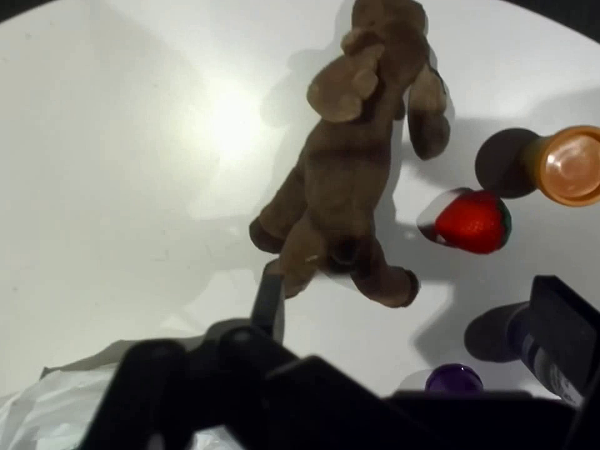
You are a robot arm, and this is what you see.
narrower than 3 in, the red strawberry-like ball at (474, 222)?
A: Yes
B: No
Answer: A
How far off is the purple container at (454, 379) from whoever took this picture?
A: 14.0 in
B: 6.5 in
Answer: A
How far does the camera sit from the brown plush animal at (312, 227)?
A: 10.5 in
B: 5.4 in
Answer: A
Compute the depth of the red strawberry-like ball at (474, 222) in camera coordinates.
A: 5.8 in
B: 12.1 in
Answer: B
